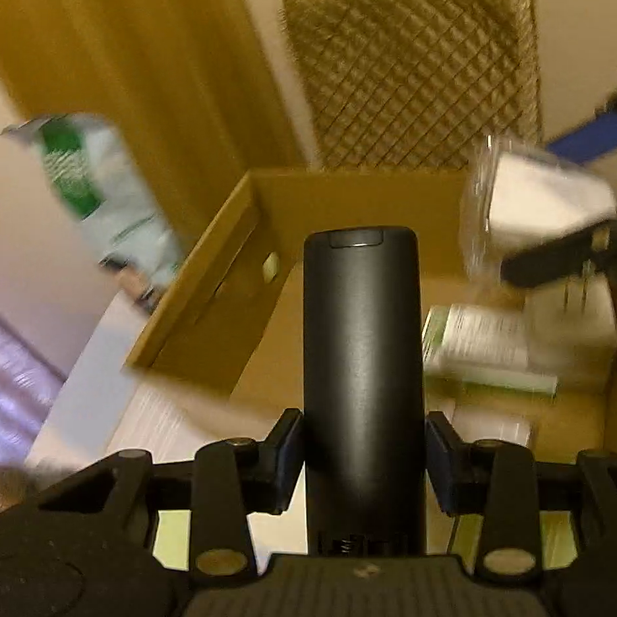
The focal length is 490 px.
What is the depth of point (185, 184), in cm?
69.6
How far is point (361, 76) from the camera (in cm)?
76.1
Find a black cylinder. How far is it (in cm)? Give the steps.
Location: (364, 406)
Endpoints: (304, 392), (422, 390)
Size in the image = √((422 − 304)² + (392 − 390)²) = 118 px
Real size ≈ 3.7 cm
Distance from the camera = focal length × real size ÷ size in the image = 490 × 3.7 ÷ 118 = 15.4 cm
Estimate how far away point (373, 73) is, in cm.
75.1
